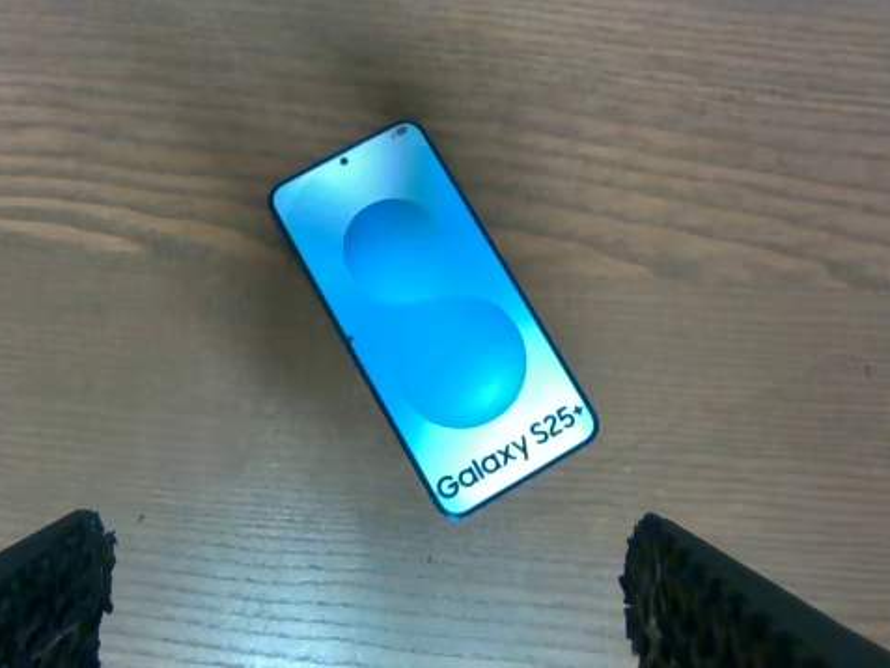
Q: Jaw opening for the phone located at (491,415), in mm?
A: 75 mm
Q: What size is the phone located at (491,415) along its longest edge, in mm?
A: 158 mm
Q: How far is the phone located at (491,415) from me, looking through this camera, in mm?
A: 248 mm
